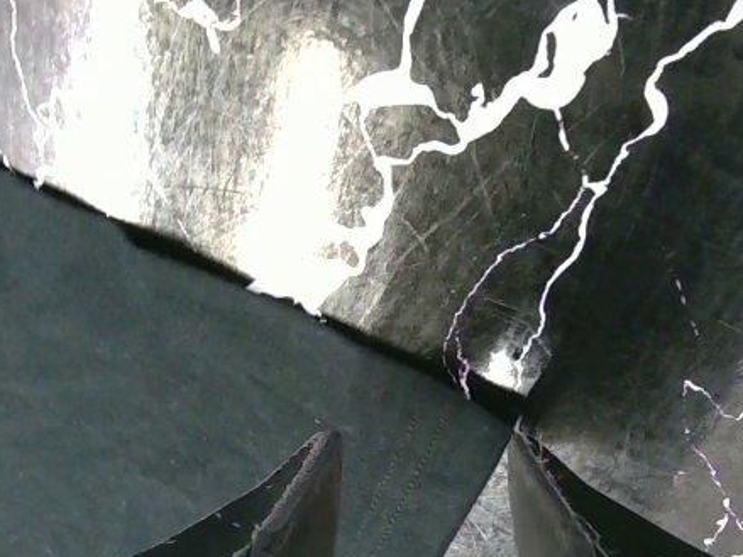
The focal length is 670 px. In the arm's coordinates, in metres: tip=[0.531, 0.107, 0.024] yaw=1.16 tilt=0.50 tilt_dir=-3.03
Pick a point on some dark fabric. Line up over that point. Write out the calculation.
Dark fabric: at (90, 390)
Spot straight below the gripper: (435, 414)
Offset right in the image ~ -0.103 m
Offset up in the image ~ -0.008 m, after correcting for the viewing angle (in raw pixels, the point is above the landing spot)
Image right, in the arm's axes = (cos(yaw), sin(yaw)) = (cos(1.16), sin(1.16)) = (0.399, 0.917)
Image up, in the arm's axes = (-sin(yaw), cos(yaw)) = (-0.917, 0.399)
Move = offset right * image right + offset up * image up = -0.103 * (0.399, 0.917) + (-0.008) * (-0.917, 0.399) = (-0.034, -0.098) m
Goal = tip + move = (0.531, 0.107) + (-0.034, -0.098) = (0.497, 0.009) m
Length of the move = sqrt((-0.034)**2 + (-0.098)**2) = 0.104 m
Lined up before the move (within 0.02 m)? 0.104 >= 0.02, so no
